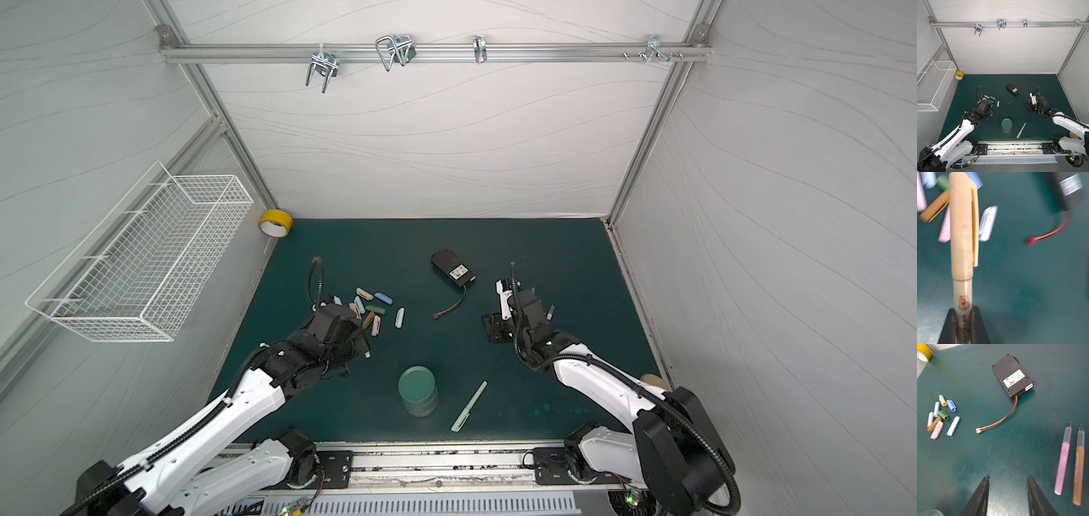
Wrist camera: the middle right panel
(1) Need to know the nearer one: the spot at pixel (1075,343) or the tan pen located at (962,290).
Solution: tan pen located at (962,290)
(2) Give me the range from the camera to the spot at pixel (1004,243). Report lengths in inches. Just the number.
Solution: 10.7
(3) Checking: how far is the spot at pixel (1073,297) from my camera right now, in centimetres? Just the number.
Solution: 37.2
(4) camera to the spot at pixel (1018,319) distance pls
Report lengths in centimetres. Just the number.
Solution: 28.4
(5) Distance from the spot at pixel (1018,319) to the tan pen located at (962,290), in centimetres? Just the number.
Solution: 22.0
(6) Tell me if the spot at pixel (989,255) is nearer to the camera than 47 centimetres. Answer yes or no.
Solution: yes
